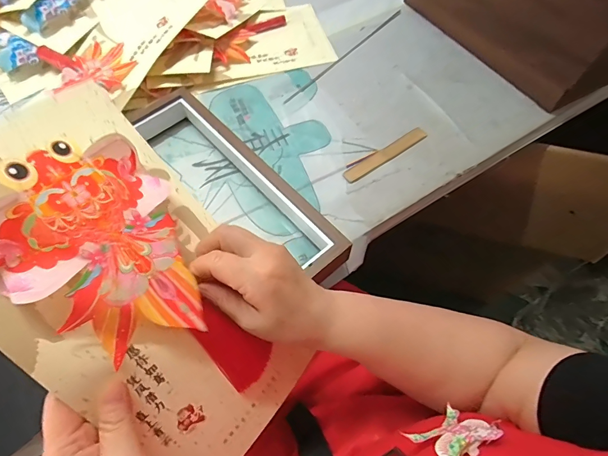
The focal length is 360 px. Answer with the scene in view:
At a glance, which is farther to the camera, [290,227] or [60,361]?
[290,227]

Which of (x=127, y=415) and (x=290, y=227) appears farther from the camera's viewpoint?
(x=290, y=227)

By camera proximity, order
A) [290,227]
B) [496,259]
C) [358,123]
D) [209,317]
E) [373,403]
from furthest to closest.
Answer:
[496,259]
[358,123]
[290,227]
[373,403]
[209,317]

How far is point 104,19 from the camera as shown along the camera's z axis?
62.2 centimetres

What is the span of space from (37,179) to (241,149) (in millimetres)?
288

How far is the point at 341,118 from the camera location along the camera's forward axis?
1.848 ft

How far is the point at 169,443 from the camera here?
0.268m

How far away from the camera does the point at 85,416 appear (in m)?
0.229

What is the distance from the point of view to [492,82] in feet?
1.984

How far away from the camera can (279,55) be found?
63.9cm

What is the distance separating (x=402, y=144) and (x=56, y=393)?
1.606 feet

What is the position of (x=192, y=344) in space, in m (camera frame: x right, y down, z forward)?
(-0.087, 0.090, 0.276)

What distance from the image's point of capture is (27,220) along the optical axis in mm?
205

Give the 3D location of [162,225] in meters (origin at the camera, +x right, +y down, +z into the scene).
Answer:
(-0.106, -0.002, 0.264)

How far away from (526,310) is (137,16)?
1189mm

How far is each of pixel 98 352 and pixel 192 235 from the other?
0.112 metres

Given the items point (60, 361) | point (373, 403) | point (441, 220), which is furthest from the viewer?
point (441, 220)

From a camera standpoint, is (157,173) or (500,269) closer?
(157,173)

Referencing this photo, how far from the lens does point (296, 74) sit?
2.022 feet

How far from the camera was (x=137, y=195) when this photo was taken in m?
0.264

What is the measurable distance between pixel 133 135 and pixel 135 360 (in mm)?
177

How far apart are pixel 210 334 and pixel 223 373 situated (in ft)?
0.123

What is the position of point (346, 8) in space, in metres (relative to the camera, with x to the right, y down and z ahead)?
(0.082, -0.439, 0.740)
